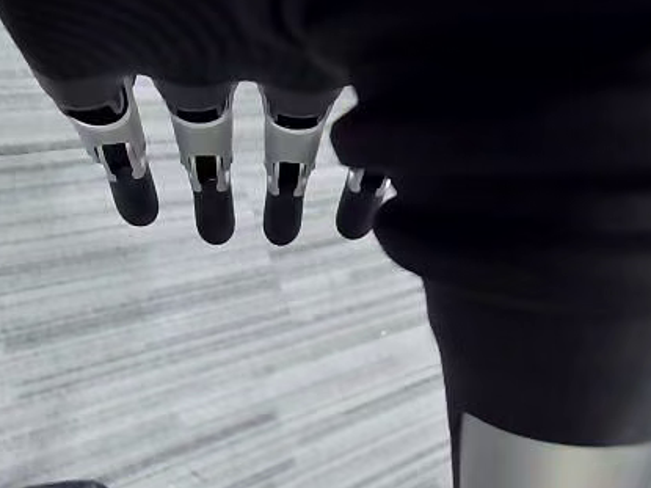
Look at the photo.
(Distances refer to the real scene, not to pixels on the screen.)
How far are pixel x=104, y=135 and pixel x=115, y=10 from each other?
Approx. 0.065 meters
How far are pixel x=581, y=407 and pixel x=278, y=201 from each other?
Approx. 0.120 meters
How far are pixel x=204, y=8 and pixel x=157, y=352 from each other?
Approx. 0.593 meters
How far away does pixel x=278, y=201 sit from the point where this was shot?
Approx. 0.167 meters
Give me the depth of pixel x=581, y=407.
Approx. 0.065 meters
i need the depth for pixel x=204, y=8
Approx. 0.071 meters
I need to know which of pixel x=104, y=135 and pixel x=116, y=427 is farther from the camera.
Pixel x=116, y=427
Identify the one closer to the camera: pixel x=157, y=352 or pixel x=115, y=10.
Pixel x=115, y=10
